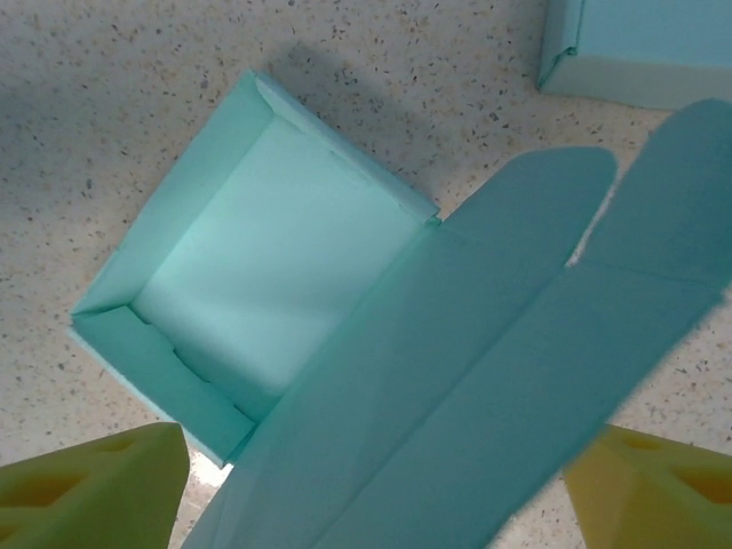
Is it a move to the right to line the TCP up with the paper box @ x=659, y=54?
Yes.
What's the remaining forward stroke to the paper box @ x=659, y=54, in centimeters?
13.4 cm.
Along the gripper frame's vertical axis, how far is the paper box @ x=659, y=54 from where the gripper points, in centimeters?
7.4 cm up.
